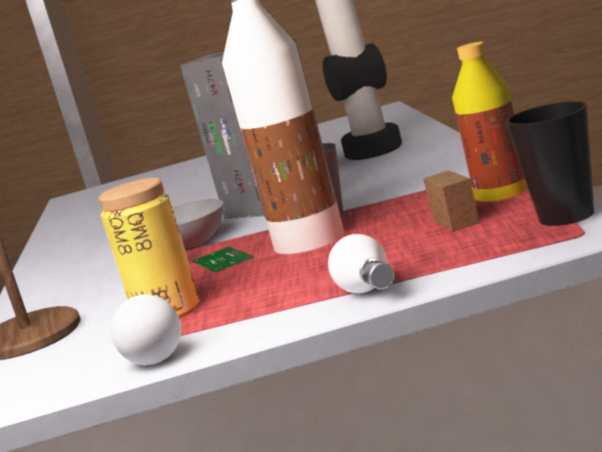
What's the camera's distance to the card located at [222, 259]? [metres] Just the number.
1.29
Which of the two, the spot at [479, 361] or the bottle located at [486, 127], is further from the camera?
spot at [479, 361]
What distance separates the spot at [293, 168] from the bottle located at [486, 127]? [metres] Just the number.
0.23
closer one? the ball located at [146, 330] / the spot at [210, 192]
ball located at [146, 330]
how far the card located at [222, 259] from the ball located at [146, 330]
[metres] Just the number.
0.33
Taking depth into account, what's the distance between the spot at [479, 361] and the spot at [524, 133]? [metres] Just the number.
1.88
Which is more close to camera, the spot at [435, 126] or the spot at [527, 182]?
spot at [527, 182]
